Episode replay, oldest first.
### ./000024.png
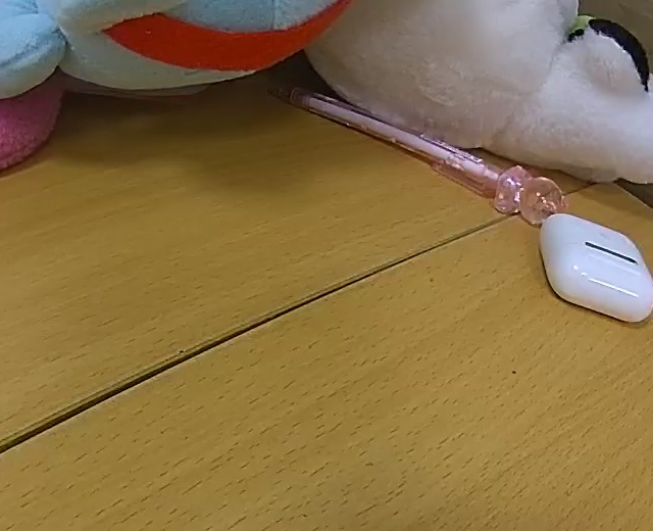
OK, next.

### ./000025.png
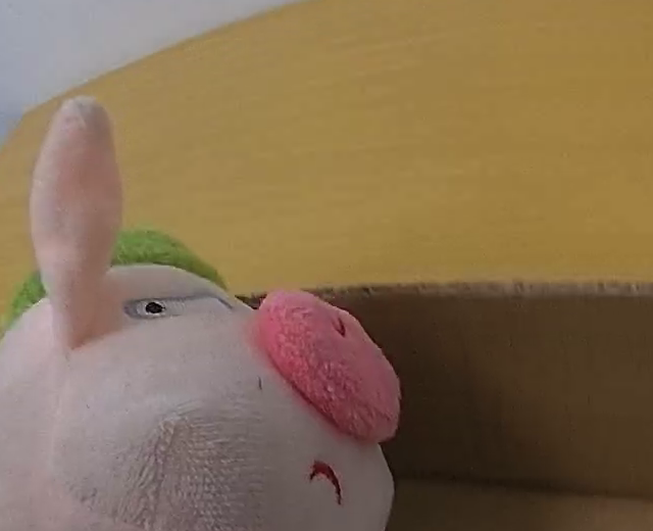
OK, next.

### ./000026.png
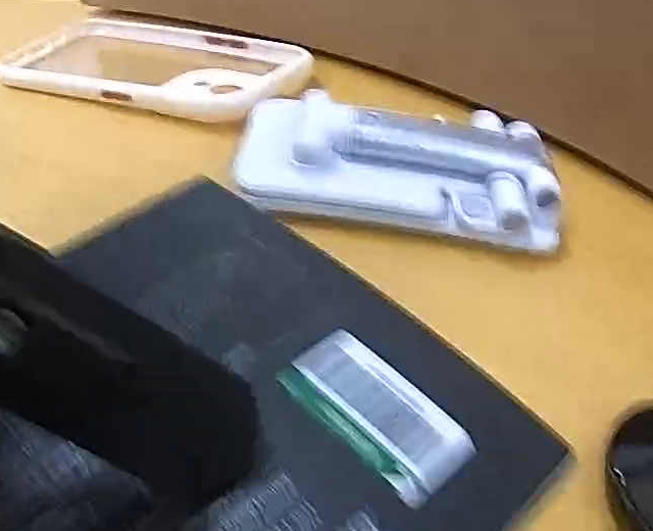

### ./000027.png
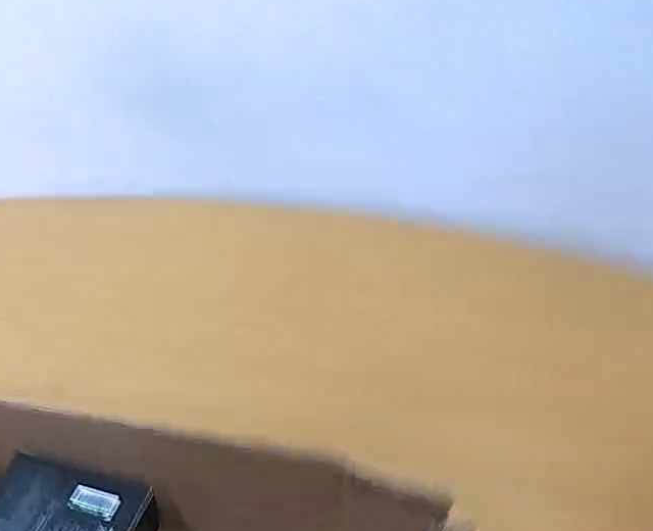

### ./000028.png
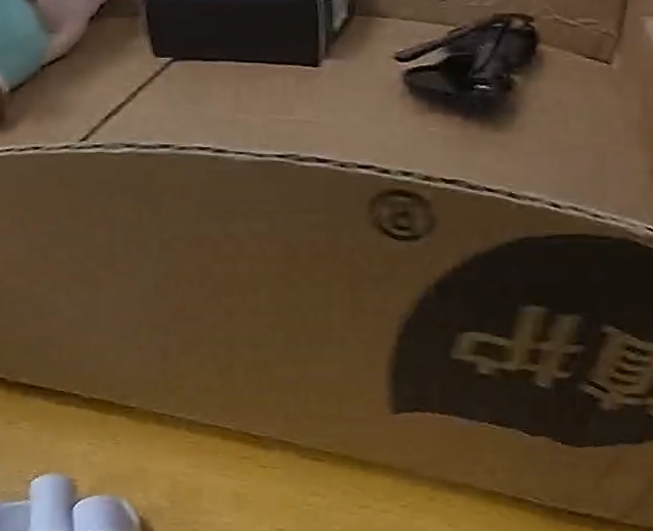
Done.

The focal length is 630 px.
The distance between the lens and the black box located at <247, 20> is 32.3 cm.
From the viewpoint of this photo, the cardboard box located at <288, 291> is 11.4 cm away.
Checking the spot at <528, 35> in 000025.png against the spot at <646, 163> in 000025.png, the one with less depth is the spot at <646, 163> in 000025.png.
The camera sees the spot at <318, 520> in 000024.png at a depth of 12.9 cm.
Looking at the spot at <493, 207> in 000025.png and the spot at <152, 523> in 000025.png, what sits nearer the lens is the spot at <152, 523> in 000025.png.
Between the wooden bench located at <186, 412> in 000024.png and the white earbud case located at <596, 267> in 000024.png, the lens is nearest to the wooden bench.
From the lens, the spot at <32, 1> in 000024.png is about 21.2 cm away.
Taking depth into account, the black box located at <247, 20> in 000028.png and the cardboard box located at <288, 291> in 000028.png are 25.2 cm apart.
